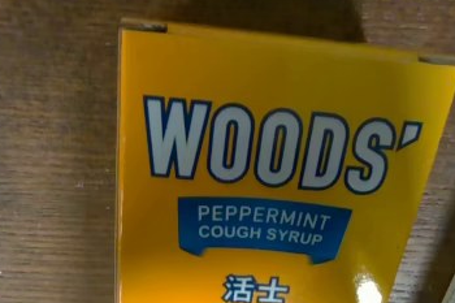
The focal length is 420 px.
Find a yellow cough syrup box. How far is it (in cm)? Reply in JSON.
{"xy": [282, 126], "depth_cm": 7.1}
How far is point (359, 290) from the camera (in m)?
0.084
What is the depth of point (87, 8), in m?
0.101
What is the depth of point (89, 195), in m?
0.120
